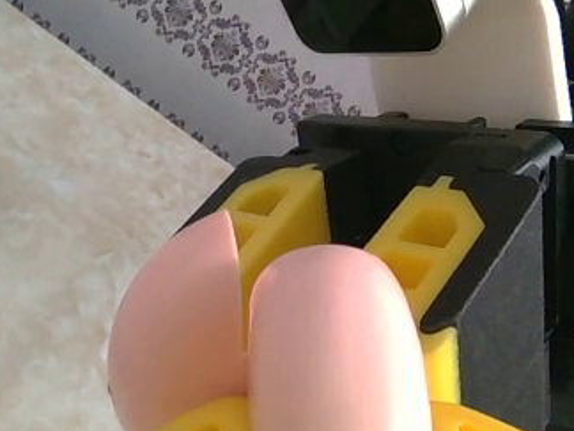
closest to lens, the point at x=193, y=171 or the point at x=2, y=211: point at x=2, y=211
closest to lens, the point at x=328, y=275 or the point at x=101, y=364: point at x=328, y=275
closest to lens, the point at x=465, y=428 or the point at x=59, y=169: point at x=465, y=428
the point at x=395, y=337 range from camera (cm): 8
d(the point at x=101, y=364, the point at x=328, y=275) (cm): 39
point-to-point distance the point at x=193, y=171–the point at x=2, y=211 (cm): 21
